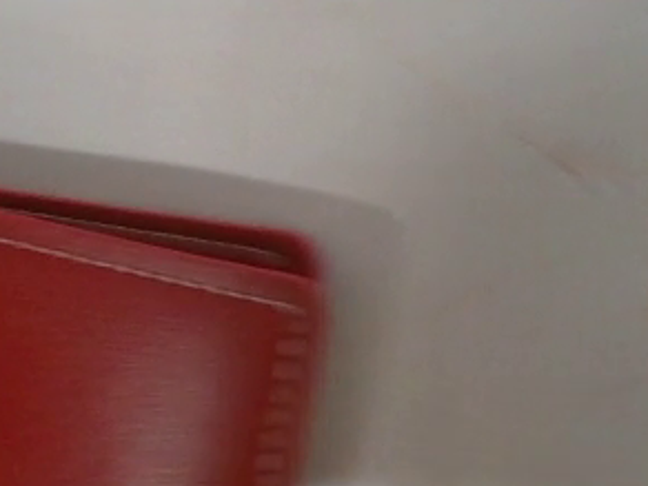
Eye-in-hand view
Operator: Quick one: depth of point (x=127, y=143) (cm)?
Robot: 12.0 centimetres.
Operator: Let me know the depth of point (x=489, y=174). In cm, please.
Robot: 11.1 centimetres.
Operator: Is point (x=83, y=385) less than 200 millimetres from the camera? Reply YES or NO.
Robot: YES.
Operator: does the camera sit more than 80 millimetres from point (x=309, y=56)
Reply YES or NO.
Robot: YES.
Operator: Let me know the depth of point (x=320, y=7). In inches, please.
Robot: 4.5 inches.
